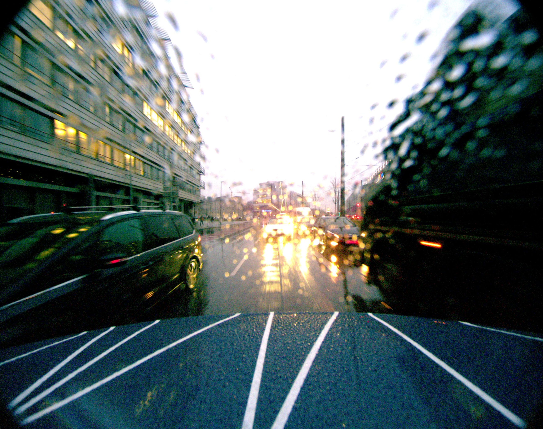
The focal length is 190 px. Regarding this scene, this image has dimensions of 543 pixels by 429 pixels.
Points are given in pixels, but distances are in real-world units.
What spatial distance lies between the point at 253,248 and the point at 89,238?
8.04 m

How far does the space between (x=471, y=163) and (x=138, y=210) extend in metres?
24.1

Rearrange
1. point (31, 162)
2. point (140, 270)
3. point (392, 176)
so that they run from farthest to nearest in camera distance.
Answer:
point (31, 162) → point (392, 176) → point (140, 270)

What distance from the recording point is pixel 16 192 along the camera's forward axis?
34.4 ft

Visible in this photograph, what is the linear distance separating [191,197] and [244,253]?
96.7 feet

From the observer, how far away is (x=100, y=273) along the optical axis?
209 centimetres

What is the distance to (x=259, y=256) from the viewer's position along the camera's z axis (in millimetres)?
7951

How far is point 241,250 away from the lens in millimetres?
9380

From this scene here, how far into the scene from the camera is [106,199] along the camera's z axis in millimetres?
16730

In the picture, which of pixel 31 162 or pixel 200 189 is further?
pixel 200 189

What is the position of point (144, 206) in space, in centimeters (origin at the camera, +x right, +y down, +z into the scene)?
(-1509, -120, 2252)

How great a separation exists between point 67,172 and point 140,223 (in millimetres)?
14138

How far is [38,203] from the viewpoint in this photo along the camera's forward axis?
37.4 feet

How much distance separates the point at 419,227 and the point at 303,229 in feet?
40.1

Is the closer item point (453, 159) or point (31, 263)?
point (453, 159)

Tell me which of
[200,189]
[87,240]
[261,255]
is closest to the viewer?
[87,240]

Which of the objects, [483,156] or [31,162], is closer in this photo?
[483,156]

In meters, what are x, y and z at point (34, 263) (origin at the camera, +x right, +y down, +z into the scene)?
(-3.44, 0.68, 2.76)

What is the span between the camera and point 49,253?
2.86m

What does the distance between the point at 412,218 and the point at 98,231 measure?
3.97 m

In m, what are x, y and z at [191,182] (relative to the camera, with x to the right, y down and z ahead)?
(-14.96, -6.25, 35.30)

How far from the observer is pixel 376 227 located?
3.28m

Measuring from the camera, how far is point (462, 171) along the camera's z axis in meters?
2.07
